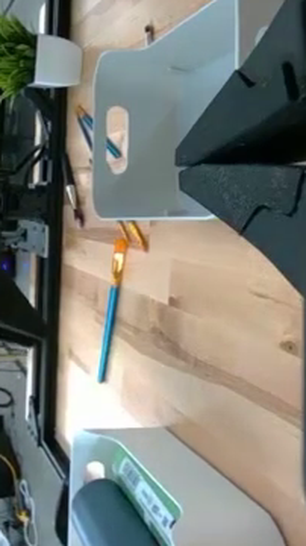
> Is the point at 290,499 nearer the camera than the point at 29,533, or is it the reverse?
the point at 290,499
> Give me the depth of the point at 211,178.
8.5 cm
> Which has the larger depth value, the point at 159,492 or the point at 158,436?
the point at 158,436
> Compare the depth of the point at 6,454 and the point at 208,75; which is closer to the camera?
the point at 208,75
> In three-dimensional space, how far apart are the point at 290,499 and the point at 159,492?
10.0 cm
